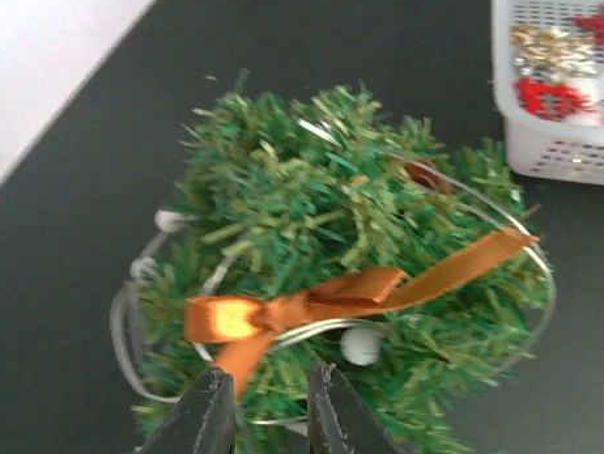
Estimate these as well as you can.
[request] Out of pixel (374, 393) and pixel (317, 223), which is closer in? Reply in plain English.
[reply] I'd say pixel (317, 223).
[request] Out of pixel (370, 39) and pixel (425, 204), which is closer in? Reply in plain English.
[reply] I'd say pixel (425, 204).
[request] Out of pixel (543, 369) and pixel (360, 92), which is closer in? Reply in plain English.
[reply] I'd say pixel (543, 369).
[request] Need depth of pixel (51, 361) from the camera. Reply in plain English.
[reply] 41.2 cm.
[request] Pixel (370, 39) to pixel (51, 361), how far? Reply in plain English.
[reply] 47.4 cm
